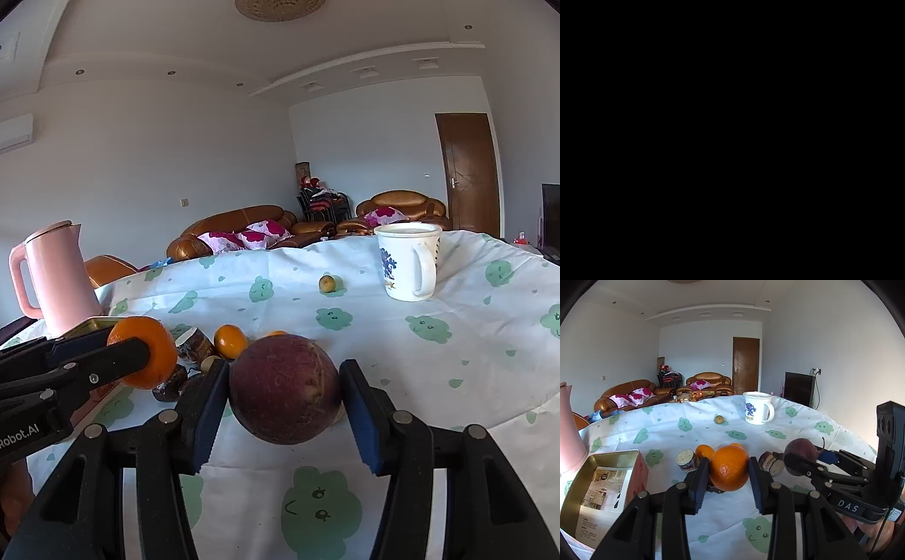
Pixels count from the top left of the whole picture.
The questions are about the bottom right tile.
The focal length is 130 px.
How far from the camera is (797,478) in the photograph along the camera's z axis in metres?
0.21

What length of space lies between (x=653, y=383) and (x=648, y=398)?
1131mm

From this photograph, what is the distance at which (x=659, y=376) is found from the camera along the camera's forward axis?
3.58 meters

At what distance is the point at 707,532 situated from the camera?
0.12m

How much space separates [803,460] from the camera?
123 millimetres

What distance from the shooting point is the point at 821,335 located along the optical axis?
1.00m

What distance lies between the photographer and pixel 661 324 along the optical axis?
118.01 inches

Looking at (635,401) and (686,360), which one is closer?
(635,401)

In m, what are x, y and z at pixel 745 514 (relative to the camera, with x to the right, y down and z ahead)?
(0.023, 0.120, 0.151)

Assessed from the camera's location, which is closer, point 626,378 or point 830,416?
point 830,416

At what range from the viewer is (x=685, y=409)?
42.8cm

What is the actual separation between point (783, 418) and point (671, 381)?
393.2cm

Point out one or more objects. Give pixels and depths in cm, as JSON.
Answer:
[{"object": "white mug", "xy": [757, 410], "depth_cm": 40.8}, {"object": "tablecloth", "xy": [694, 435], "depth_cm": 35.6}]

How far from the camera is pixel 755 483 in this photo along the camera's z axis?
86 millimetres

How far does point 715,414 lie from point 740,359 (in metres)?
4.14

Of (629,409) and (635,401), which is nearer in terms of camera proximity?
(629,409)

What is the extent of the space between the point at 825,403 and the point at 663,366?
440.9 centimetres

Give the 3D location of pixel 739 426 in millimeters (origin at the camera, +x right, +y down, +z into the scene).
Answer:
(34, -2, 413)
